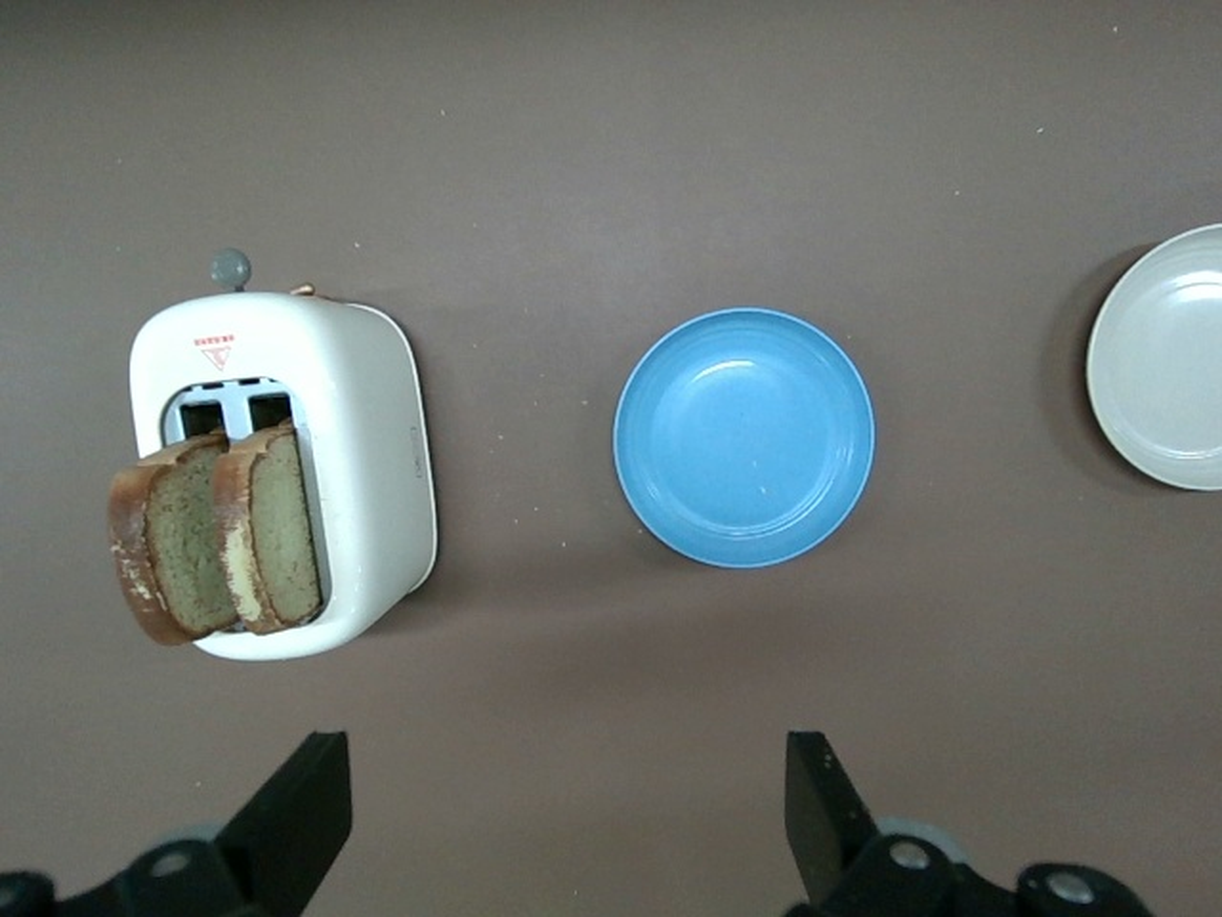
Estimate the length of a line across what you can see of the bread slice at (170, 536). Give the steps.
Actual size ≈ 10.3 cm
Edges: (166, 450), (176, 643)
Size in the image = sqrt((176 - 166)^2 + (643 - 450)^2) = 193 px
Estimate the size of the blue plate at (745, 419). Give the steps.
Actual size ≈ 19.8 cm
Edges: (613, 437), (873, 437)
Size in the image = 873 - 613 = 260 px
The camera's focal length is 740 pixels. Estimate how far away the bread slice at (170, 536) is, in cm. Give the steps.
Distance = focal length * actual size / size in the image = 740 * 10.3 / 193 = 39.5 cm
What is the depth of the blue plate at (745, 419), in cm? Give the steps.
Distance = focal length * actual size / size in the image = 740 * 19.8 / 260 = 56.4 cm
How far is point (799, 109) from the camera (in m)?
0.556
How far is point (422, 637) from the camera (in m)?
0.613
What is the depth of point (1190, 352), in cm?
55.5
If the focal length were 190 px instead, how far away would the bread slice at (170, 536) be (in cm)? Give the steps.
Distance = focal length * actual size / size in the image = 190 * 10.3 / 193 = 10.1 cm
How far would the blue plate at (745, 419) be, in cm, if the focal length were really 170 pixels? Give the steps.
Distance = focal length * actual size / size in the image = 170 * 19.8 / 260 = 12.9 cm
